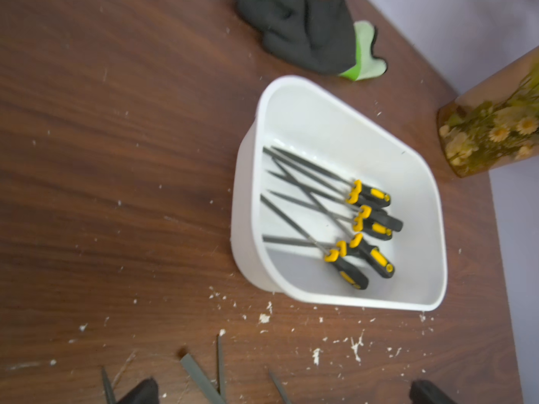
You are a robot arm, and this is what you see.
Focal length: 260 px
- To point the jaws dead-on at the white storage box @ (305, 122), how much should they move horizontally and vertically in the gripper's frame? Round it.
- 0.02 metres right, 0.07 metres up
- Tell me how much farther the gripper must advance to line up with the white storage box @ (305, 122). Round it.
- Approx. 0.20 metres
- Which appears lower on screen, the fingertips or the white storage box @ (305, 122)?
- The fingertips
